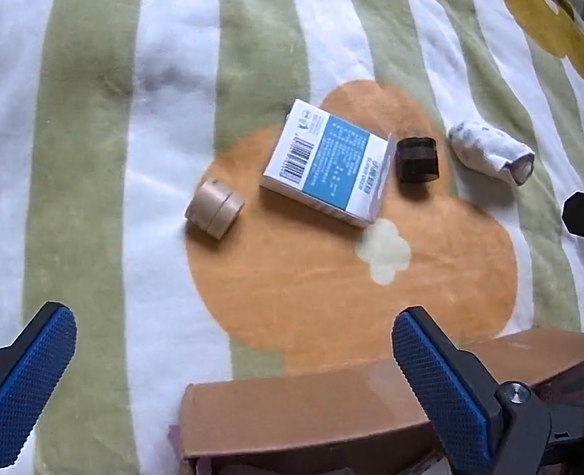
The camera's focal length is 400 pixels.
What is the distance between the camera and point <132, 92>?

28 cm

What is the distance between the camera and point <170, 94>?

29 cm

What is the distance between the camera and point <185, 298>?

26 cm

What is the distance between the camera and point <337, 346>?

28 cm

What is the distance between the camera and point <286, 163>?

29 cm

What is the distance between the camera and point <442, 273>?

32 cm

